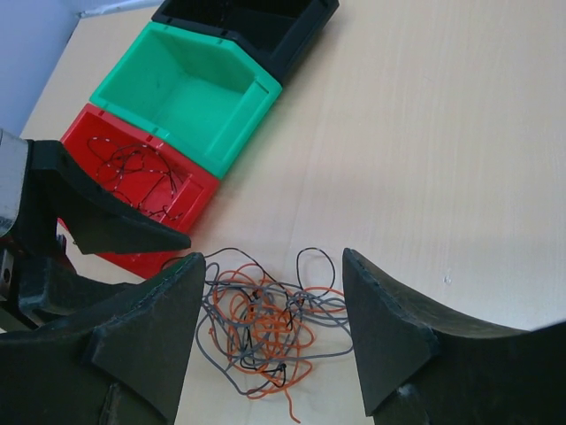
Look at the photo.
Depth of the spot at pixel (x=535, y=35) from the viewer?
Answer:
Approx. 322mm.
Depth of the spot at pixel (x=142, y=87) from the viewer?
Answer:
Approx. 428mm.
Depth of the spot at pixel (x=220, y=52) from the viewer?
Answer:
Approx. 359mm.
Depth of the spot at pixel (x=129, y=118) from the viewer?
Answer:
Approx. 356mm.
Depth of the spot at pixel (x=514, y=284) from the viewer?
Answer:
Approx. 257mm.
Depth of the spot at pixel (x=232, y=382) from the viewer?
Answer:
Approx. 303mm.
